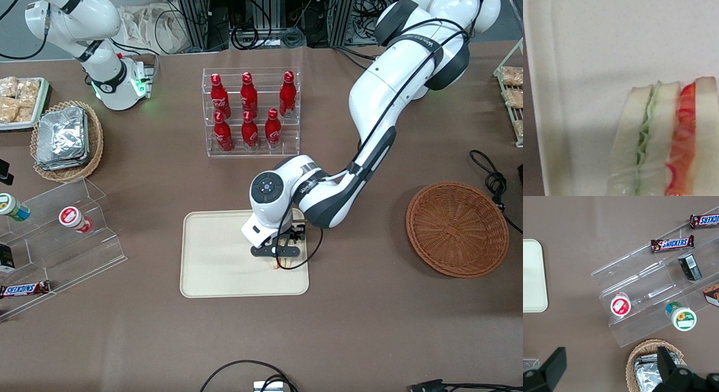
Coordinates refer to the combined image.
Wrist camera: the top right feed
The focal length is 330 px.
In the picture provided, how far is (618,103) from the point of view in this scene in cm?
19.6

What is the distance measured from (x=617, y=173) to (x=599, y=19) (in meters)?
0.091

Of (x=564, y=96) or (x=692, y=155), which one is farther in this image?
(x=564, y=96)

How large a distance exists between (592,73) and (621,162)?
0.064 m

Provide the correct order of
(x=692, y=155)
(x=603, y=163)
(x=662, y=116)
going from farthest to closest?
(x=603, y=163) → (x=662, y=116) → (x=692, y=155)

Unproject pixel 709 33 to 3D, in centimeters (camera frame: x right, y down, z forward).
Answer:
(4.8, -3.5, 18.0)

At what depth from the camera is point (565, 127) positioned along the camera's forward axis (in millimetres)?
205

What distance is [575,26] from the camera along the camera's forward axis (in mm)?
202

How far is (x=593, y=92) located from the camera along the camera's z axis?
0.200 meters

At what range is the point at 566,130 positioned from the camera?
205mm

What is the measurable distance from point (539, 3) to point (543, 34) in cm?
1.7

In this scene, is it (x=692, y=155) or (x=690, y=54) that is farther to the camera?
(x=690, y=54)

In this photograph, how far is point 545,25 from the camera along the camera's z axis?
0.673 ft

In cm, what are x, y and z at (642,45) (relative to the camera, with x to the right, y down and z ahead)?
(1.3, -2.9, 19.1)

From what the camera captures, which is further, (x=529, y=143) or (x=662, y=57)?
(x=529, y=143)

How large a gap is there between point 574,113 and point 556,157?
0.028 m

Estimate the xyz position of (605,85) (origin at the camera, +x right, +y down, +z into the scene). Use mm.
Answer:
(-8, -7, 198)

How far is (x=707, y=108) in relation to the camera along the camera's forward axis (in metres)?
0.164

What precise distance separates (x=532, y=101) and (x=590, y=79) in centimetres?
4.0

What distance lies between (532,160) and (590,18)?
9.2cm

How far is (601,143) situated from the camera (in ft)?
0.651

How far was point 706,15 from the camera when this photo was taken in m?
0.181

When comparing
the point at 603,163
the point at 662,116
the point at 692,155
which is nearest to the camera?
the point at 692,155
